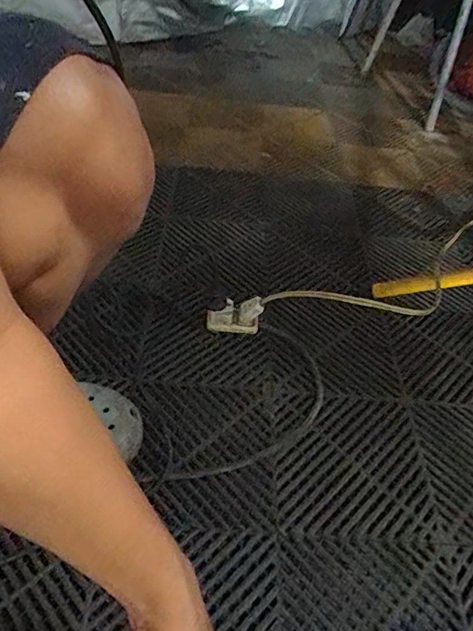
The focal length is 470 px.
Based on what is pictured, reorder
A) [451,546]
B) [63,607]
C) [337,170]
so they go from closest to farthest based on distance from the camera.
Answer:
[63,607] → [451,546] → [337,170]

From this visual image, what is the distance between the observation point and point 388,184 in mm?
1110

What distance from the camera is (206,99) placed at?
1.365 metres

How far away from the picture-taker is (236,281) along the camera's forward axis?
2.780 ft

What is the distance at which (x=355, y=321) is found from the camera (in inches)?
31.82

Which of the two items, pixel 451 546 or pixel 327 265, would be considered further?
pixel 327 265

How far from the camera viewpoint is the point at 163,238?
92.3 cm

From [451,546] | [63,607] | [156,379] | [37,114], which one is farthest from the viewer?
[156,379]

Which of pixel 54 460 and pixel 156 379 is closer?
pixel 54 460

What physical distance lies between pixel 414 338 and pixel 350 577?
400 mm

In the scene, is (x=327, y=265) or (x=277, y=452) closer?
(x=277, y=452)

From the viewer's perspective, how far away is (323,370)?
0.715m

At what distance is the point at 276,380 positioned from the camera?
69.1 cm

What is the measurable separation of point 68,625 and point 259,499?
237mm

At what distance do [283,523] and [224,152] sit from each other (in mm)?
908

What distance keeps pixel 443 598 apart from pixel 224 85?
1650 mm

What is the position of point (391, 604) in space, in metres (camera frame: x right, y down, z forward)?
(0.167, 0.311, 0.505)

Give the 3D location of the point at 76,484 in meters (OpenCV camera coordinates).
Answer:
(-0.101, 0.107, 0.297)

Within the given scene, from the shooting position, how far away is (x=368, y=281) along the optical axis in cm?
85.7

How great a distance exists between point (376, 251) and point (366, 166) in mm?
347

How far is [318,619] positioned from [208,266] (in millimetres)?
577

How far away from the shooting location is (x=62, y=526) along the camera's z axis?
0.298 m

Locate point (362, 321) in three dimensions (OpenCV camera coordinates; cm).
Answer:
(21.5, 1.1, 80.5)
